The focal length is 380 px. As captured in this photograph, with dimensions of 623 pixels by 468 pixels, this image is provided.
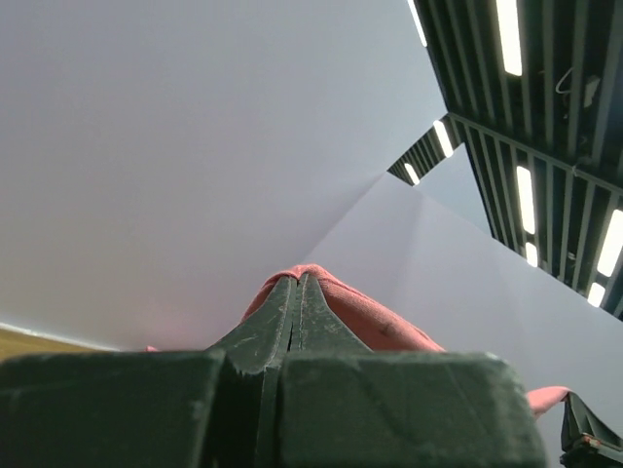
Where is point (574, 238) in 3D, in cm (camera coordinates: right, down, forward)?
(219.6, -0.9, 317.6)

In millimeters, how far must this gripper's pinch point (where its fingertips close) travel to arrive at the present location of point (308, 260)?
1144

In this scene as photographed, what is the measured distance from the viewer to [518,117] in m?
2.78

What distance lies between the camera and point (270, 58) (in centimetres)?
83.1

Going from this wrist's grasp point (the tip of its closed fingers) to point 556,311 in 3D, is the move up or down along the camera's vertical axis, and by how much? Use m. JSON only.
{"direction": "down", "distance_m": 0.146}

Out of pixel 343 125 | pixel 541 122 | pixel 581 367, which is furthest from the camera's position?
pixel 541 122

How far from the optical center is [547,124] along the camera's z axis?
2.60m

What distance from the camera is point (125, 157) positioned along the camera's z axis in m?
0.80

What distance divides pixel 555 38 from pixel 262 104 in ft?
6.96

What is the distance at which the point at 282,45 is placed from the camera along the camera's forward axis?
32.52 inches

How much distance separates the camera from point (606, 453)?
0.51 metres

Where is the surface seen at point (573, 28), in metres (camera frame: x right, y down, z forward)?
(1.426, -1.155, 2.071)

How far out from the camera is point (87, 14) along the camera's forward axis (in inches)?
24.83

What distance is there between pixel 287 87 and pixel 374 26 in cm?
25.8

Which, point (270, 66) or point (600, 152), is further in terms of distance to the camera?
point (600, 152)

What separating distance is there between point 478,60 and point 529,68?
0.36 metres

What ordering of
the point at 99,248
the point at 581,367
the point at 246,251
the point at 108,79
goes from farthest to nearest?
the point at 246,251
the point at 99,248
the point at 581,367
the point at 108,79

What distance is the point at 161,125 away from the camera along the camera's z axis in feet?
2.61

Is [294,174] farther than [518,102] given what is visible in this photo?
No

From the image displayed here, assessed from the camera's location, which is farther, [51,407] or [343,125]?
[343,125]

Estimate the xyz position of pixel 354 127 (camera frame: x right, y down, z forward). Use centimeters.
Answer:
(11.5, -31.8, 108.1)

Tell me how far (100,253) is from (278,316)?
92.8 centimetres

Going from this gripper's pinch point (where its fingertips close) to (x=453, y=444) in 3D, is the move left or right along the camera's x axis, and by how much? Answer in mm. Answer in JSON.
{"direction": "right", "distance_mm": 17}

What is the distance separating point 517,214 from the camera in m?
3.58

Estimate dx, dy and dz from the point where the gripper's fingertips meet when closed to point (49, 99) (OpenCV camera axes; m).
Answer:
(-0.464, -0.263, 0.519)

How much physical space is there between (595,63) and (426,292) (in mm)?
2000

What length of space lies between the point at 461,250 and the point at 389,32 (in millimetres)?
587
